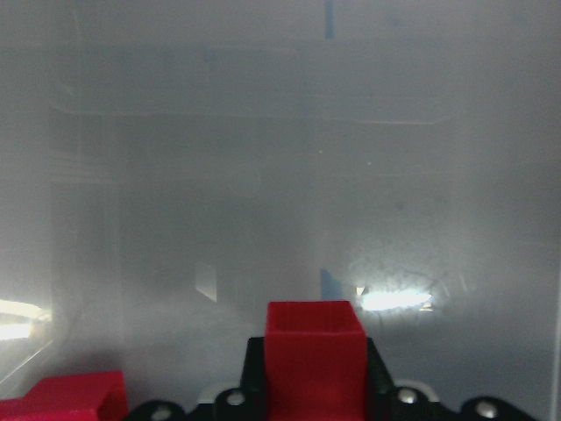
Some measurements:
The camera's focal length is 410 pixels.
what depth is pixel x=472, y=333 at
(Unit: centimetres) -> 19.8 cm
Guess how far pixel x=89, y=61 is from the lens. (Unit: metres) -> 0.177 m
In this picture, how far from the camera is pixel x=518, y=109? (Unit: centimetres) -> 19.0 cm
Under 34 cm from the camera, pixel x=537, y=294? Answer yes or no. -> yes
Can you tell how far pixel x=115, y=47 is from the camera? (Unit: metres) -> 0.177 m
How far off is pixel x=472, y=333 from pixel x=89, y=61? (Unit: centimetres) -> 21.8 cm
